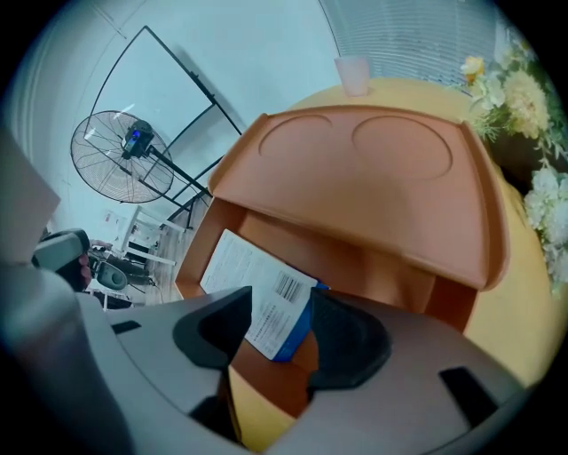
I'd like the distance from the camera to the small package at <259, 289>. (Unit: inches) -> Around 4.9 inches.
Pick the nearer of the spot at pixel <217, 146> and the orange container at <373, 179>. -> The orange container at <373, 179> is closest.
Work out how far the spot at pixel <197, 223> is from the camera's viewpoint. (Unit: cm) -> 169.8 centimeters.
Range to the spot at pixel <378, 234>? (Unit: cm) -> Somewhere near 6.6 centimeters.
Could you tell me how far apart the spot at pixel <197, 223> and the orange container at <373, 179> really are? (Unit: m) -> 2.046 meters or so.
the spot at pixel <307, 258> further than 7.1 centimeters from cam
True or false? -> true
